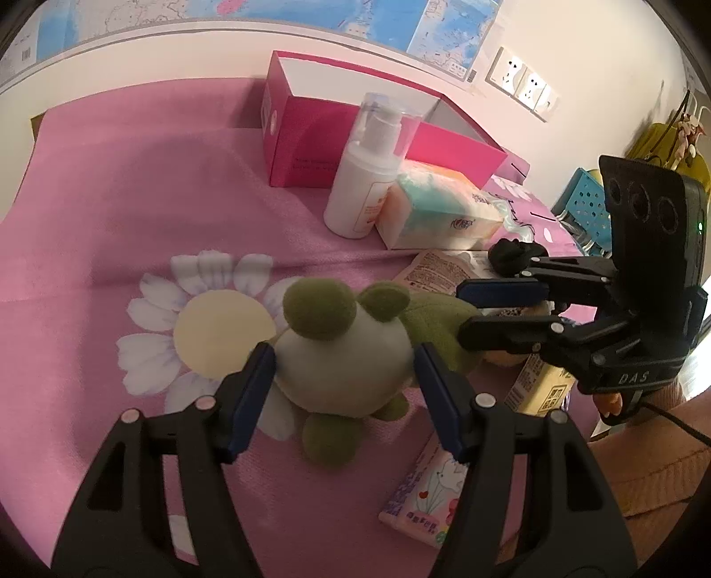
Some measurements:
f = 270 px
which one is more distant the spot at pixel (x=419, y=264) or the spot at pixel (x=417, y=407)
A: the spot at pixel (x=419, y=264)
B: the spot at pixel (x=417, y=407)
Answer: A
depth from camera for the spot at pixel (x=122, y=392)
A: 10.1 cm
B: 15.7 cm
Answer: A
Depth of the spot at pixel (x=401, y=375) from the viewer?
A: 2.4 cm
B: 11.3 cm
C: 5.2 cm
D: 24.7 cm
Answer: B
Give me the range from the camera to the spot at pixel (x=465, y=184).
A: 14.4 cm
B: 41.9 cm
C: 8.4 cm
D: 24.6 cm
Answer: D
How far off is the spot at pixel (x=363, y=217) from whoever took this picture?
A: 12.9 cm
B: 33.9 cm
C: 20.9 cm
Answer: C
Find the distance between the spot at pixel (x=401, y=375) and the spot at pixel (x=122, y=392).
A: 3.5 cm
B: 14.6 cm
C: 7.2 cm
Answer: B
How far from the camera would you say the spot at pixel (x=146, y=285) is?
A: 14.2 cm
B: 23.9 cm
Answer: A
